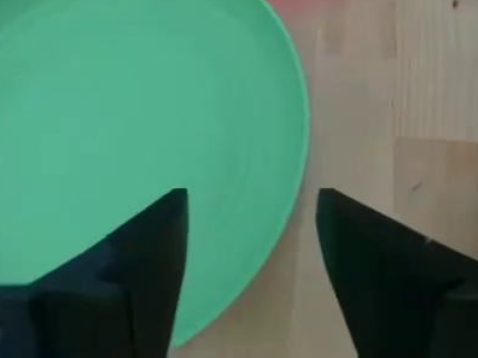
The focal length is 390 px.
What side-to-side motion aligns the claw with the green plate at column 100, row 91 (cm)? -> 8.4 to the left
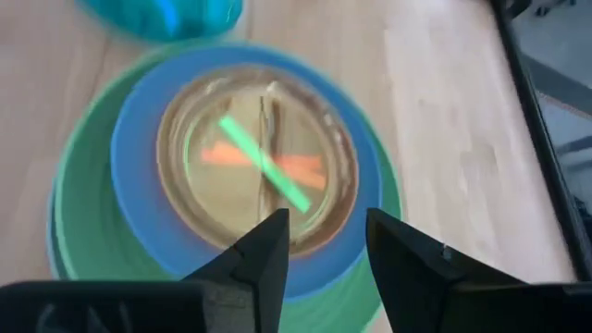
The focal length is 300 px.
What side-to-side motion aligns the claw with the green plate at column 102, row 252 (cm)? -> 11.9 to the left
